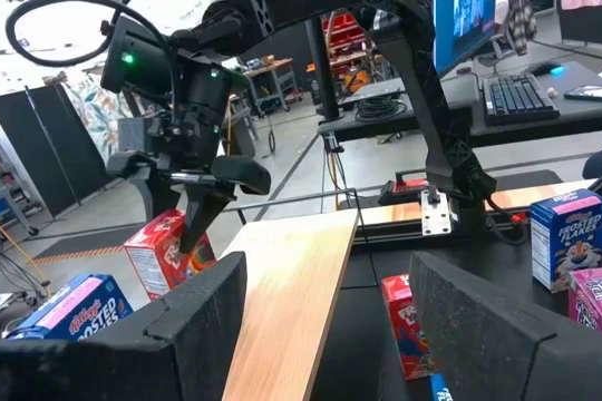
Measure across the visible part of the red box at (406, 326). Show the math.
Real span ≈ 12.7 cm
Edges: (391, 276), (422, 376)
Span in the image = √((422 − 391)² + (376 − 276)²) = 105 px
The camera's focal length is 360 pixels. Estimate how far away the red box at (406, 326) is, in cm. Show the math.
Distance = focal length × real span / span in the image = 360 × 12.7 / 105 = 43.5 cm
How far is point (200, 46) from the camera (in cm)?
37.1
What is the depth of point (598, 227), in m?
0.44
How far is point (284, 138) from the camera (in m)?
4.88
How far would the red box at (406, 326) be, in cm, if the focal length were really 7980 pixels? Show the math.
Distance = focal length × real span / span in the image = 7980 × 12.7 / 105 = 965.2 cm
